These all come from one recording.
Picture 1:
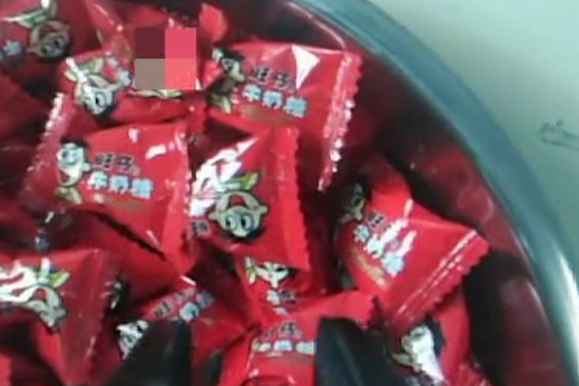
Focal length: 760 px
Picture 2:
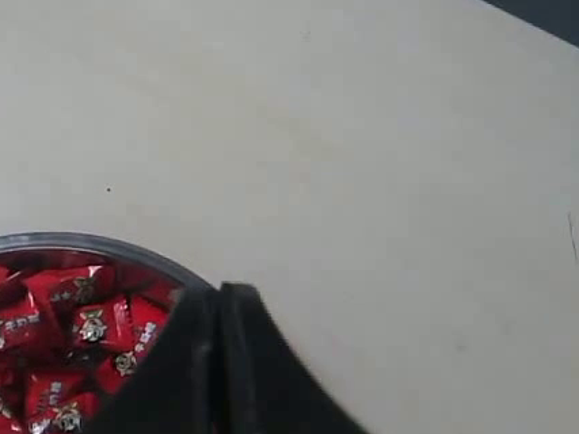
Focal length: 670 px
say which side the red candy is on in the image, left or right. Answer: left
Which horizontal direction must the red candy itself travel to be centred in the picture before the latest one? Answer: left
